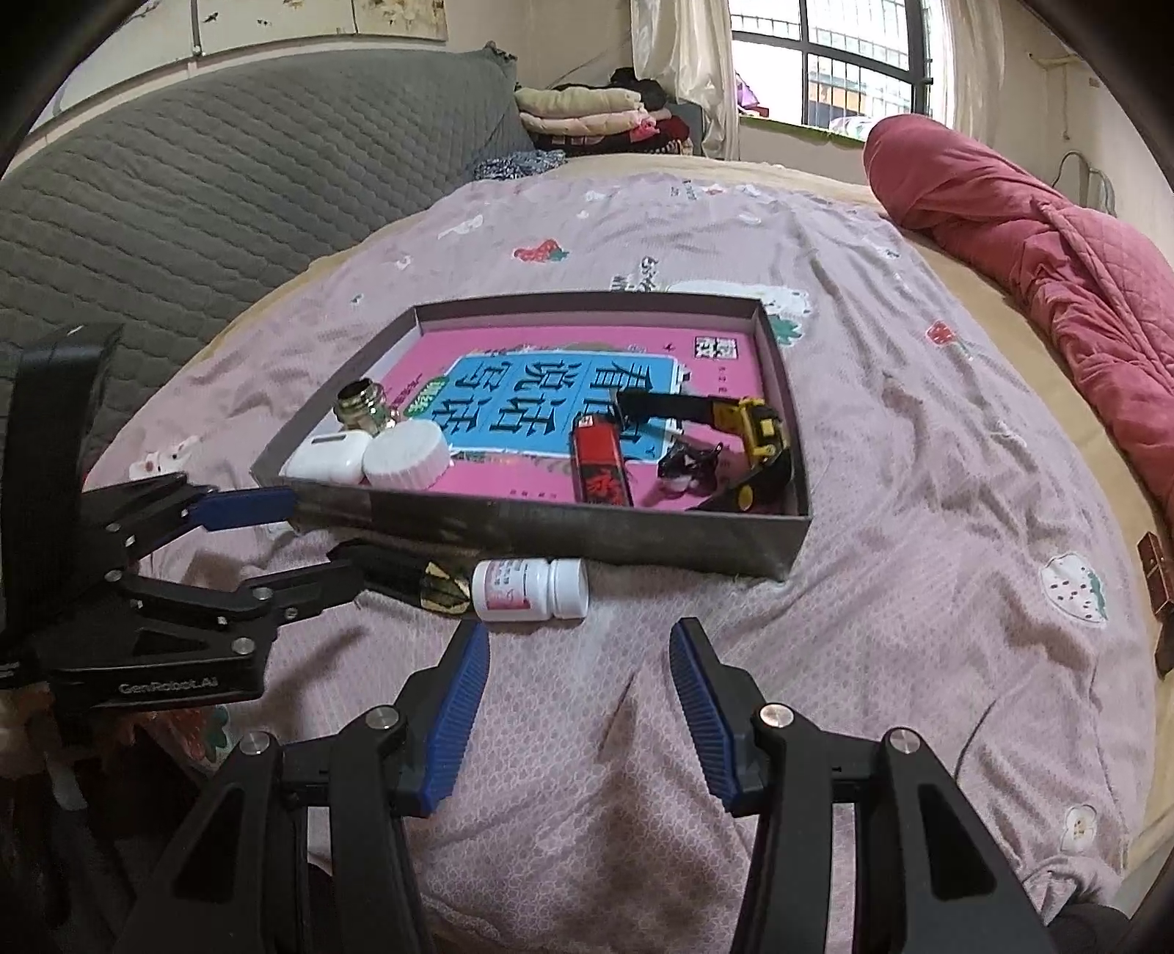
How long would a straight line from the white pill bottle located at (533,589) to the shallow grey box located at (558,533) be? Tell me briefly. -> 1.0 in or so.
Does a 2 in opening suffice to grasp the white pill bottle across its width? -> yes
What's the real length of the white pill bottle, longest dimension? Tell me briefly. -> That's around 1.9 in.
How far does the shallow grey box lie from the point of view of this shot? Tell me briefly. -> About 7.4 in.
